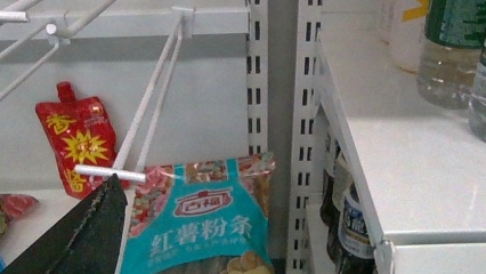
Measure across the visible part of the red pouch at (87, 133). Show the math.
Real span ≈ 8.7 cm
Opposite edges: (51, 147), (111, 125)
Apparent span = √((111 − 51)² + (147 − 125)²) = 64 px
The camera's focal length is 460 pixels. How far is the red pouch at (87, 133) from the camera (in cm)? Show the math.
Depth = focal length × real span / apparent span = 460 × 8.7 / 64 = 62.5 cm
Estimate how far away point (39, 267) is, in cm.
7.1
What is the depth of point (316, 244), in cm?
66.5
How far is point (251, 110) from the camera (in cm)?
64.9
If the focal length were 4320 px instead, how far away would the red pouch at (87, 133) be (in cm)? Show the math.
Depth = focal length × real span / apparent span = 4320 × 8.7 / 64 = 587.2 cm
